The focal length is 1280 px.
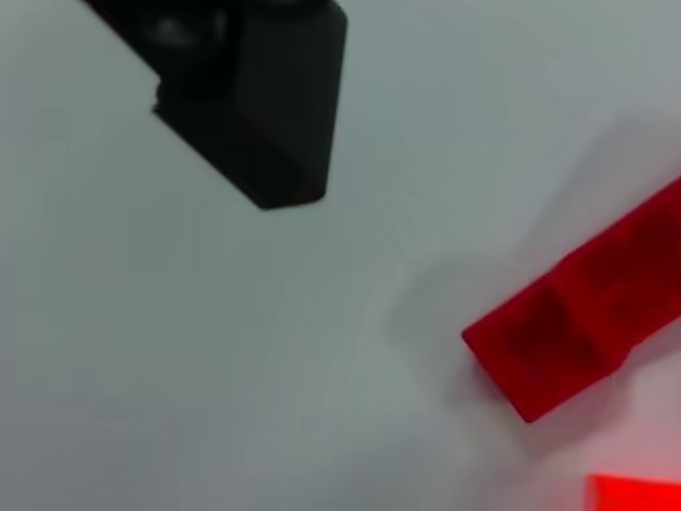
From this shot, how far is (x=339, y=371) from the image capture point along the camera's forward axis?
0.630 feet

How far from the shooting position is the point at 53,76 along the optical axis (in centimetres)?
19.6

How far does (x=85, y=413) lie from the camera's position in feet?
0.644

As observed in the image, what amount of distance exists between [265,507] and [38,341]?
0.143 feet

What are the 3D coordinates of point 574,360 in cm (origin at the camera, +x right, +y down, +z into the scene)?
(3.2, 1.4, 18.0)

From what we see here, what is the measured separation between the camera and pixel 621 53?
0.614ft

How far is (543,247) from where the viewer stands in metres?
0.189

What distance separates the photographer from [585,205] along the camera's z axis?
7.41 inches

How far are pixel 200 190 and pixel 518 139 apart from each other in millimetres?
48

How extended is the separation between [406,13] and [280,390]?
5.9 cm

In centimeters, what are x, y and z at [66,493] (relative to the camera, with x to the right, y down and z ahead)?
(-4.3, 3.7, 19.7)

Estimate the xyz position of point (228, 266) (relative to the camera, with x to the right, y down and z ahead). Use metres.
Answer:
(-0.017, 0.002, 0.194)

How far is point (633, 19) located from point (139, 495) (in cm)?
10.1

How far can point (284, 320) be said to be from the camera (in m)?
0.193

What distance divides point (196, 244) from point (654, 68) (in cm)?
7.1

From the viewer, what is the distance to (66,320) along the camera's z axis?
0.644ft

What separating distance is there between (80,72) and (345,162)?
44mm

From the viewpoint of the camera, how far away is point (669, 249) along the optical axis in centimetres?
17.8
